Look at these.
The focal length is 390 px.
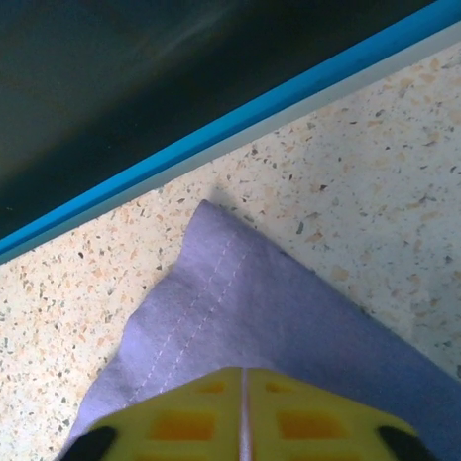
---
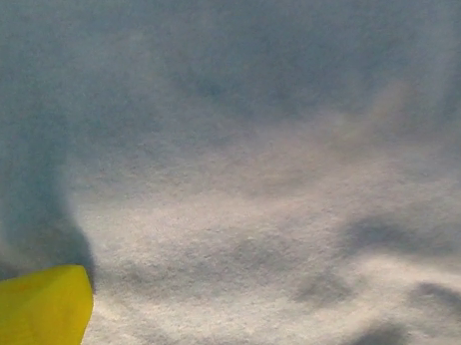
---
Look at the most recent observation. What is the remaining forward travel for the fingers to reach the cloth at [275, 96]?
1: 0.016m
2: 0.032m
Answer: 1
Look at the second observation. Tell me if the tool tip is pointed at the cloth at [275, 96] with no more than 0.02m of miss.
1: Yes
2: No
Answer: 2
